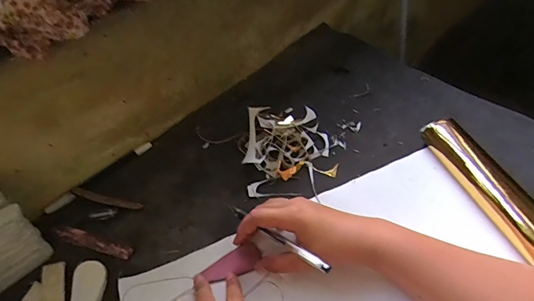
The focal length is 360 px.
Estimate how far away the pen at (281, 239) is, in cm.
36.2
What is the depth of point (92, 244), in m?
0.409
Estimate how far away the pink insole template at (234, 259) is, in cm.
38.8
